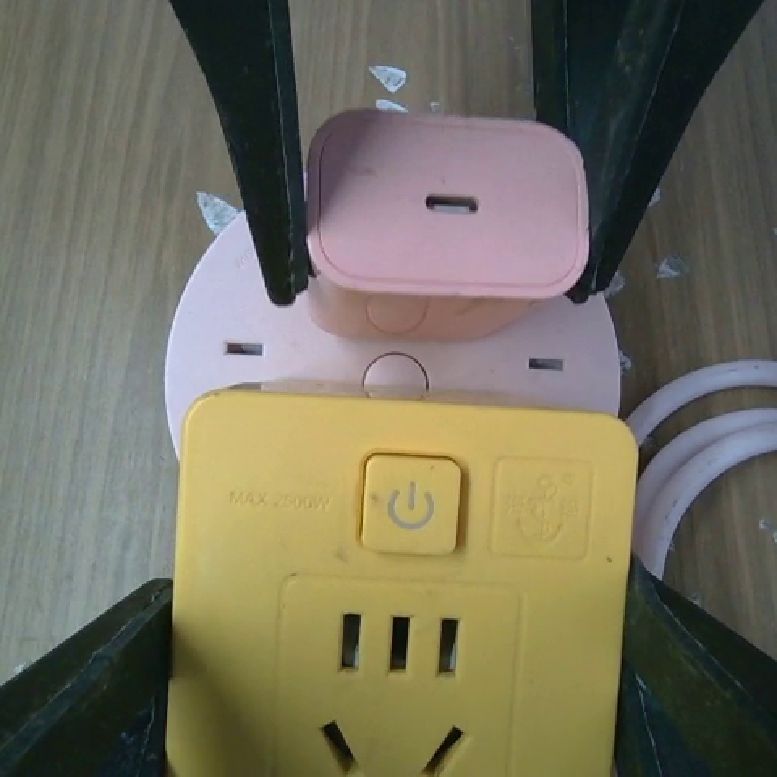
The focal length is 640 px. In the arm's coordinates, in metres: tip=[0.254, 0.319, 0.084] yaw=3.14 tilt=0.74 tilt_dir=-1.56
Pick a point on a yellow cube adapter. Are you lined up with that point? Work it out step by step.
Yellow cube adapter: pixel (400, 575)
Where the gripper would land if lowered vertically: (394, 608)
Offset right in the image ≈ 0.001 m
Offset up in the image ≈ 0.005 m
Image right, in the arm's axes = (cos(yaw), sin(yaw)) = (cos(3.14), sin(3.14)) = (-1.000, 0.002)
Image up, in the arm's axes = (-sin(yaw), cos(yaw)) = (-0.002, -1.000)
Move = offset right × image right + offset up × image up = 0.001 × (-1.000, 0.002) + 0.005 × (-0.002, -1.000) = (-0.001, -0.005) m
Goal = tip + move = (0.254, 0.319) + (-0.001, -0.005) = (0.253, 0.314) m
Distance to move = √((-0.001)² + (-0.005)²) = 0.005 m
Lined up (within 0.02 m)? 0.005 < 0.02, so yes
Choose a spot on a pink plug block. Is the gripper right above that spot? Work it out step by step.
Pink plug block: pixel (447, 219)
Where the gripper would land if lowered vertically: (394, 608)
Offset right in the image ≈ 0.008 m
Offset up in the image ≈ 0.054 m
Image right, in the arm's axes = (cos(yaw), sin(yaw)) = (cos(3.14), sin(3.14)) = (-1.000, 0.002)
Image up, in the arm's axes = (-sin(yaw), cos(yaw)) = (-0.002, -1.000)
Move = offset right × image right + offset up × image up = 0.008 × (-1.000, 0.002) + 0.054 × (-0.002, -1.000) = (-0.008, -0.054) m
Goal = tip + move = (0.254, 0.319) + (-0.008, -0.054) = (0.246, 0.265) m
Distance to move = √((-0.008)² + (-0.054)²) = 0.055 m
Lined up (within 0.02 m)? 0.055 ≥ 0.02, so no
